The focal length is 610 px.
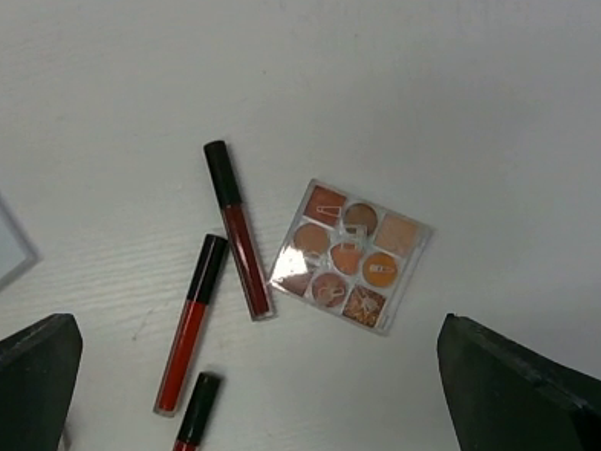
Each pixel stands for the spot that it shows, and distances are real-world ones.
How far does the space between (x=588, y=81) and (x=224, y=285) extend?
22.8 centimetres

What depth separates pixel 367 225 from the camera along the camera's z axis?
1.087 ft

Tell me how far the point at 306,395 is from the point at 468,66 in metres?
0.202

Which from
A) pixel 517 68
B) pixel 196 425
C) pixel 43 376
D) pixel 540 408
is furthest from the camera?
pixel 517 68

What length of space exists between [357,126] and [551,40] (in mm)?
115

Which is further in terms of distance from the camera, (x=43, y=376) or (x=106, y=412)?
(x=106, y=412)

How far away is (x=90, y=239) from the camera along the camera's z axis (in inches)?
13.63

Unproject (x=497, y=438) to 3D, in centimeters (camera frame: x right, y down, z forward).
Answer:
(3.6, 3.9, 11.3)

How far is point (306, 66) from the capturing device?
1.151 ft

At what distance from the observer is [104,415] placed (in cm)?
33.2

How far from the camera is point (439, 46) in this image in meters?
0.347

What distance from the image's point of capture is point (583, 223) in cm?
32.9

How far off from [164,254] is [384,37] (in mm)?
176

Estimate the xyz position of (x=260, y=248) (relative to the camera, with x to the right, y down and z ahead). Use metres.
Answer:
(-0.023, 0.013, 0.339)

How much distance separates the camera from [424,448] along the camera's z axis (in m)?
0.319

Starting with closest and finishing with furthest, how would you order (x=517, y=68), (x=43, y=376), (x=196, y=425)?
1. (x=43, y=376)
2. (x=196, y=425)
3. (x=517, y=68)

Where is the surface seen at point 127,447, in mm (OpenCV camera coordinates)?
(-97, 125, 329)

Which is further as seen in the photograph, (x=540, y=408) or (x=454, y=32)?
(x=454, y=32)

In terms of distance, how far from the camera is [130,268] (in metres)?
0.342

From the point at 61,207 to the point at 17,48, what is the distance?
10.7 centimetres

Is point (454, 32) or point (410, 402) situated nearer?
point (410, 402)

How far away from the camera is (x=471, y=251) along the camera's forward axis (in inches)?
13.03

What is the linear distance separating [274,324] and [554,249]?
15.4cm
